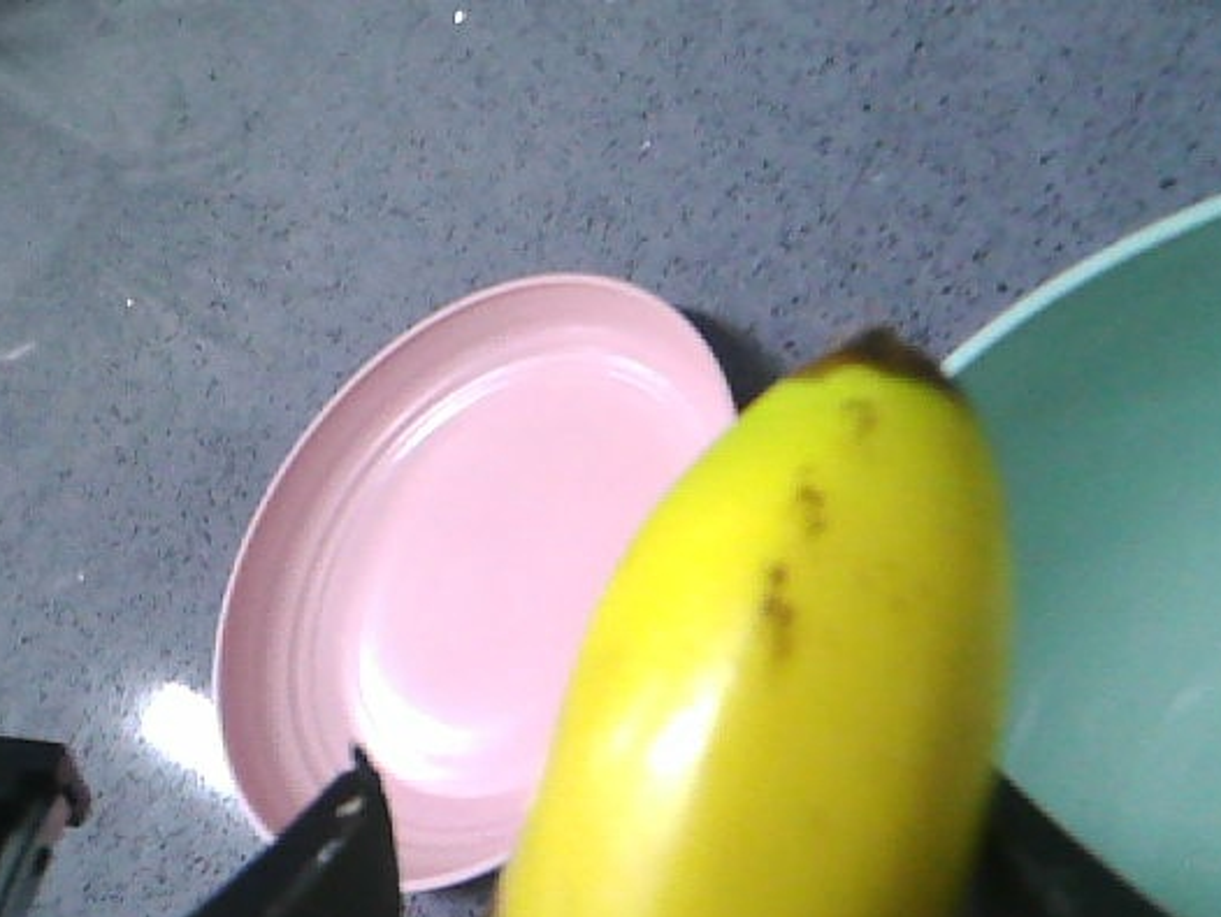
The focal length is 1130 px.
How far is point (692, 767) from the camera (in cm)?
8.3
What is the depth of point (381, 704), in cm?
36.0
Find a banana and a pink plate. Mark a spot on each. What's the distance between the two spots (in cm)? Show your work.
Banana: pixel (730, 892), depth ≈ 8.0 cm
Pink plate: pixel (437, 539), depth ≈ 37.9 cm
Offset across the image ≈ 7.5 cm
Depth offset = 37.9 − 8.0 = 29.9 cm
Straight-line distance = √(offset across the image² + depth offset²) = √(7.5² + 29.9²) = 30.8 cm
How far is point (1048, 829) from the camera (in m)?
0.093
